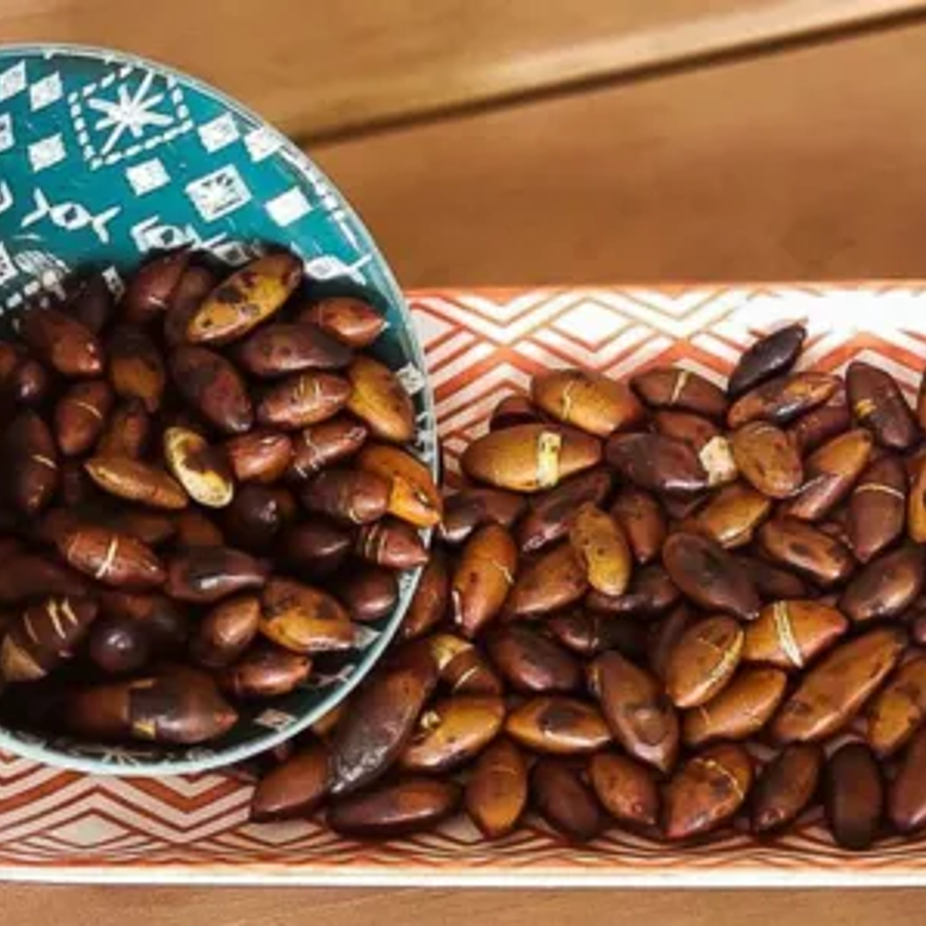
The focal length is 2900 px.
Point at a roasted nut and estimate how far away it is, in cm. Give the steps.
Pixel: (153, 710)
Edge pixels: (66, 710), (233, 710)
Span in the image = 233 - 66 = 167 px
Actual span ≈ 3.4 cm
Depth = focal length × actual span / span in the image = 2900 × 3.4 / 167 = 59.0 cm
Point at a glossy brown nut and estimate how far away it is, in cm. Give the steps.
Pixel: (382, 720)
Edge pixels: (332, 794), (425, 648)
Span in the image = √((425 - 332)² + (794 - 648)²) = 173 px
Actual span ≈ 3.7 cm
Depth = focal length × actual span / span in the image = 2900 × 3.7 / 173 = 62.0 cm
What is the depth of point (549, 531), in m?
0.643
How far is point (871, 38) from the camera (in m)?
0.735
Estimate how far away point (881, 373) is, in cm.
65.5
